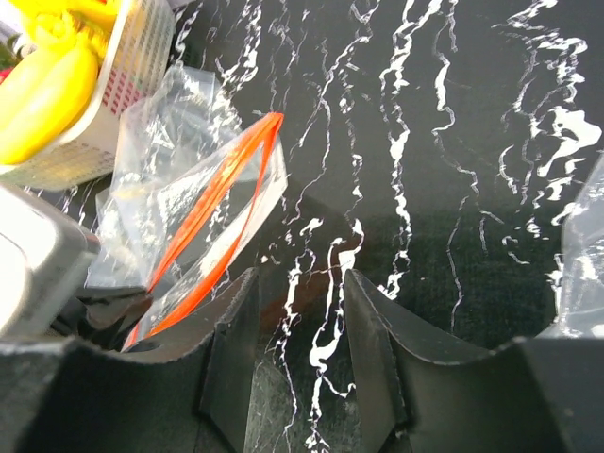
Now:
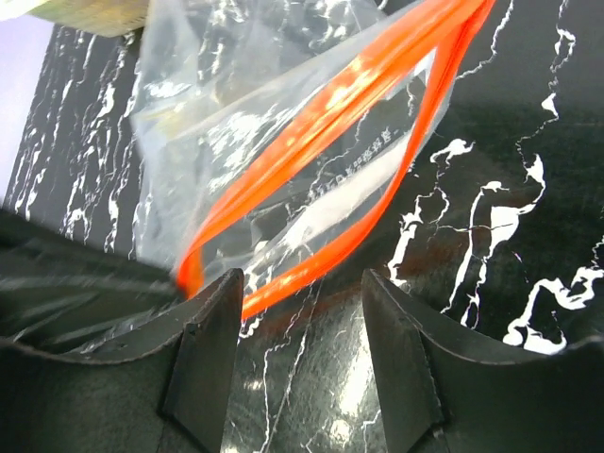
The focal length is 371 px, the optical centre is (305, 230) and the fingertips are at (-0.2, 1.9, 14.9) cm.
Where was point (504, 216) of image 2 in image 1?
[346, 257]
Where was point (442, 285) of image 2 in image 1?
[319, 309]
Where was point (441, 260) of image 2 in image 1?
[316, 294]
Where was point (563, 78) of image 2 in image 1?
[361, 177]
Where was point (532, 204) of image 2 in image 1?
[359, 246]
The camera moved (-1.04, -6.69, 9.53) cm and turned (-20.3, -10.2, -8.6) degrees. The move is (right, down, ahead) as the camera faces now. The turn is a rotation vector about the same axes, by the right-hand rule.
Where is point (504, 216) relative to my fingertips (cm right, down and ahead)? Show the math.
Match in image 1: (346, 257)
Lens distortion: small
Corrected for the turn = (346, 257) rotated by (20.3, 10.2, 8.6) degrees = (424, 133)
Shift in y = 133 − 216 = -83 px
Pixels from centre = 133 − 230 = -97 px
Depth = (focal length × move down − pixels from centre × move ahead) / shift = (371 × (-6.69) − (-97) × 9.53) / (-83) = (-2481.99 − (-924.41)) / (-83) = -1557.58 / (-83) = 18.8 cm
Right of the camera = (x − centre x) × depth / focal length = (504 − 305) × 18.8 / 371 = 10.1 cm
Down from the camera = (y − centre y) × depth / focal length = (216 − 230) × 18.8 / 371 = -0.7 cm
From the fingertips = (right, down, depth) − fingertips = (10.1, -0.7, 18.8) − (-0.2, 1.9, 14.9) = (10.3, -2.6, 3.9) cm
Would the fingertips close on that exact spot? no
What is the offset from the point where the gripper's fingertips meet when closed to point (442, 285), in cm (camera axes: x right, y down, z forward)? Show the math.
Match in image 1: (319, 309)
Lens distortion: small
Corrected for the turn = (319, 309) rotated by (20.3, 10.2, 8.6) degrees = (384, 183)
Shift in y = 183 − 285 = -102 px
Pixels from centre = 183 − 230 = -47 px
Depth = (focal length × move down − pixels from centre × move ahead) / shift = (371 × (-6.69) − (-47) × 9.53) / (-102) = (-2481.99 − (-447.91)) / (-102) = -2034.08 / (-102) = 19.9 cm
Right of the camera = (x − centre x) × depth / focal length = (442 − 305) × 19.9 / 371 = 7.3 cm
Down from the camera = (y − centre y) × depth / focal length = (285 − 230) × 19.9 / 371 = 3.0 cm
From the fingertips = (right, down, depth) − fingertips = (7.3, 3.0, 19.9) − (-0.2, 1.9, 14.9) = (7.5, 1.1, 5.0) cm
Would the fingertips close on that exact spot? no
